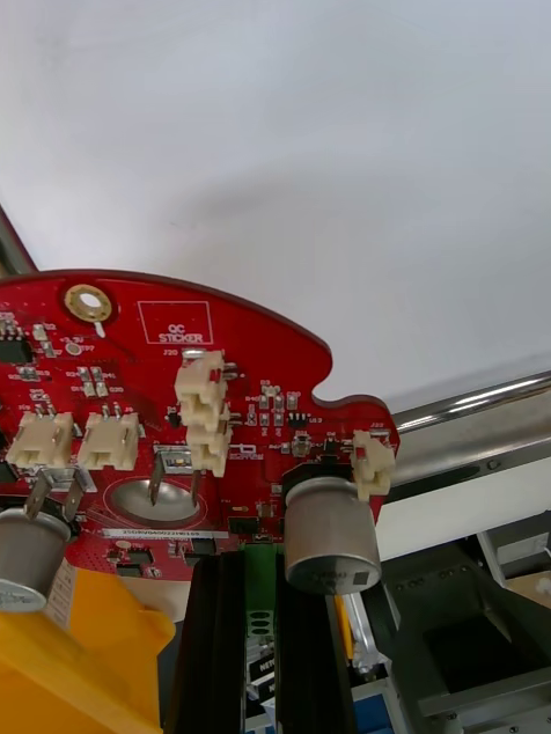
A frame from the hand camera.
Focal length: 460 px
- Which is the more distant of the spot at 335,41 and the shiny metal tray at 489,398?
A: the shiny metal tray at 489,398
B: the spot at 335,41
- A: the shiny metal tray at 489,398
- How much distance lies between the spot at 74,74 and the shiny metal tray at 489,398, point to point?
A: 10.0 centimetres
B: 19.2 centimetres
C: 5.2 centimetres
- B: 19.2 centimetres
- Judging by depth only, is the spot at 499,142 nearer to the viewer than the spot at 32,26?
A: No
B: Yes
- A: No
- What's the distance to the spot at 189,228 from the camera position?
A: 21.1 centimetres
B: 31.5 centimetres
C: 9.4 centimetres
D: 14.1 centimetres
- D: 14.1 centimetres
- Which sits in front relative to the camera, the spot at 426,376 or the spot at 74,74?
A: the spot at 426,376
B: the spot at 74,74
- B: the spot at 74,74
